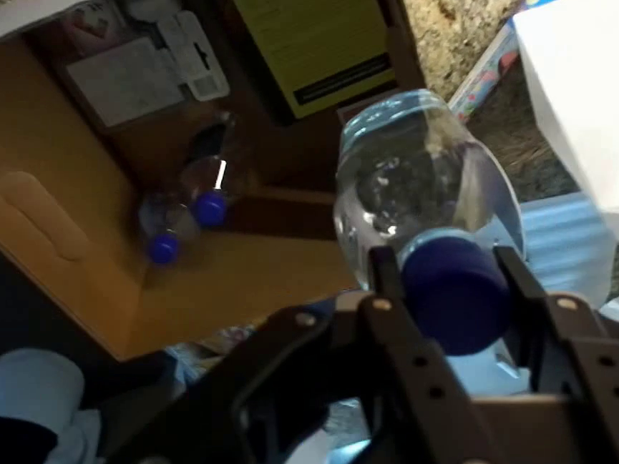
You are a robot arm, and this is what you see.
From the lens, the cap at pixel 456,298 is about 135 millimeters away.
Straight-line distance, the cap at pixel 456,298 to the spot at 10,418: 2378 millimeters.
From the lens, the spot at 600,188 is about 343 millimeters away.
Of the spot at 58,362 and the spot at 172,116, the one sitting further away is the spot at 58,362.
